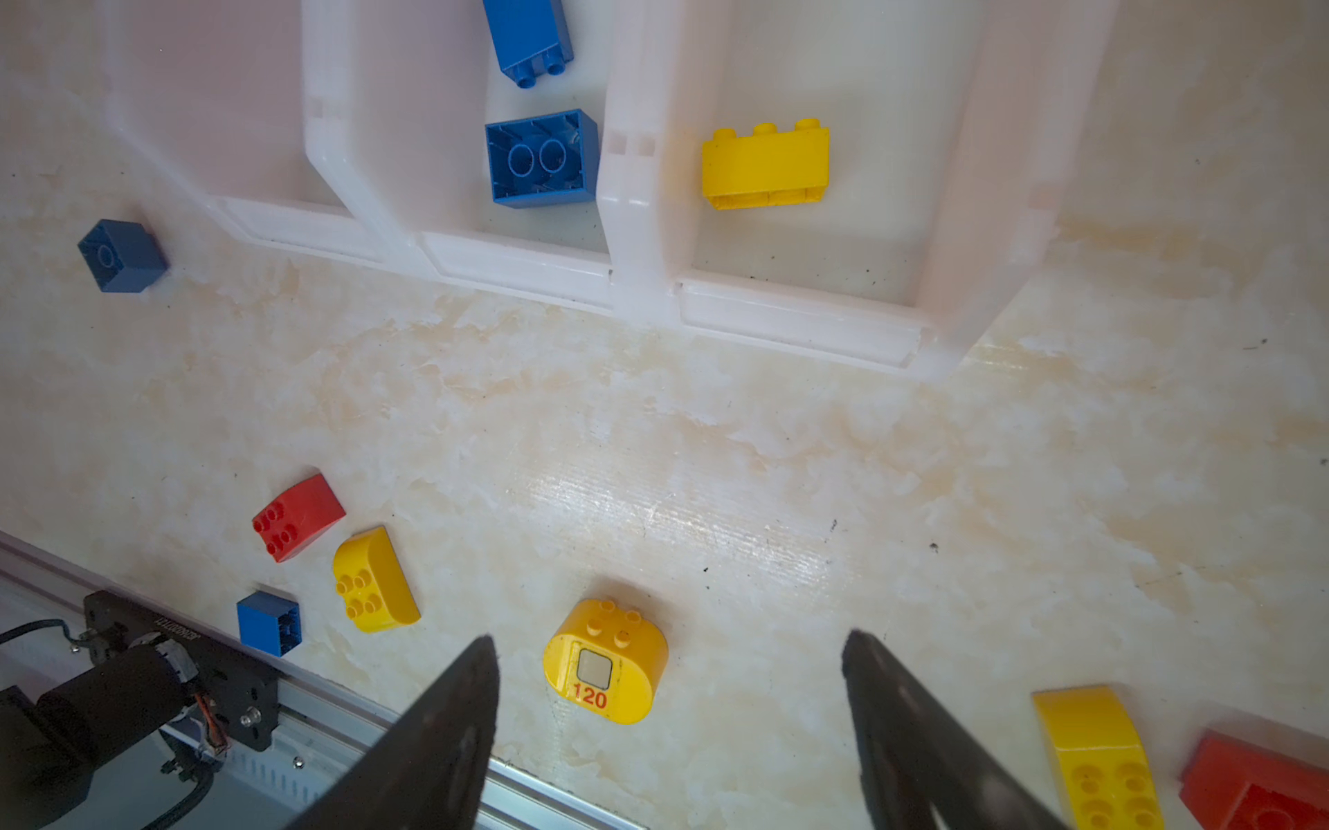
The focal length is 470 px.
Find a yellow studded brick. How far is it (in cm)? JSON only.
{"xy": [765, 163], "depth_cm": 17.7}
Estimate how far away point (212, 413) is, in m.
0.329
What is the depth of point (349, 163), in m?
0.175
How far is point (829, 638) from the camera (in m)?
0.242
